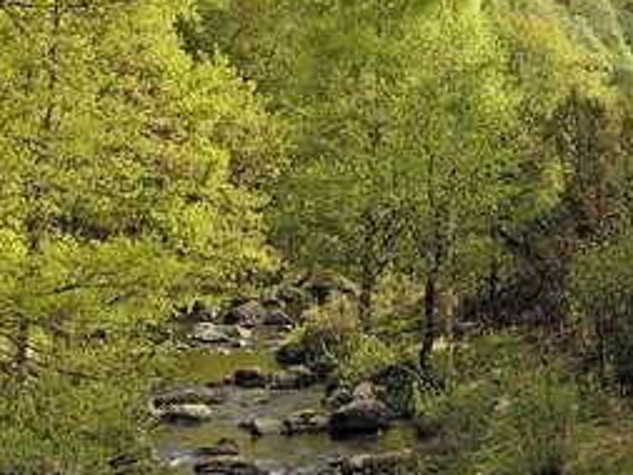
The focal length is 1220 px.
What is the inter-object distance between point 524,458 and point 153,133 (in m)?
9.24

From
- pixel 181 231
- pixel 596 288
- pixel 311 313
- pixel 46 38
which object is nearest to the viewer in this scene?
pixel 46 38

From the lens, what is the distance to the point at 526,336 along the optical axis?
33.6 meters

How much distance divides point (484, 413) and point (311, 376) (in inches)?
396

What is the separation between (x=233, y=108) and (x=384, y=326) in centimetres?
1104

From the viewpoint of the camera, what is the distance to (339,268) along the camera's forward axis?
3909cm

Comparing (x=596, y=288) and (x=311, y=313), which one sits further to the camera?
(x=311, y=313)

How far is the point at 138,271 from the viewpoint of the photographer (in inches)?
695

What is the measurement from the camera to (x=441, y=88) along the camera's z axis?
102 ft

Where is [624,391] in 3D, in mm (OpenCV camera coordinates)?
(6544, 3271, 26015)

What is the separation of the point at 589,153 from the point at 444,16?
7557 mm

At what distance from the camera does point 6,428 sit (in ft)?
61.1

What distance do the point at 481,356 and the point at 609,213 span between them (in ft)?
16.8

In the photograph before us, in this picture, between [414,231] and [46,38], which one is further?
[414,231]

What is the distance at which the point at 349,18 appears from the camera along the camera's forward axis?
3986cm

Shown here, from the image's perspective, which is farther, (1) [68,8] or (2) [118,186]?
(2) [118,186]

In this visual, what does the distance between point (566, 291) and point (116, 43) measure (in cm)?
1264

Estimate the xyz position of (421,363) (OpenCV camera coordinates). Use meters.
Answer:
(2.67, 3.21, 31.05)

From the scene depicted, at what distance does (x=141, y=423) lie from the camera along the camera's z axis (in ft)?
71.3

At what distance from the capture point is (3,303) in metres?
15.3

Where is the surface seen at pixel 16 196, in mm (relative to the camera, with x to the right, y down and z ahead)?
(-4280, -589, 17258)

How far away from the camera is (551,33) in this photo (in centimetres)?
5790

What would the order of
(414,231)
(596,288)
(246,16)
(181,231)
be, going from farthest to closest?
(246,16), (414,231), (596,288), (181,231)
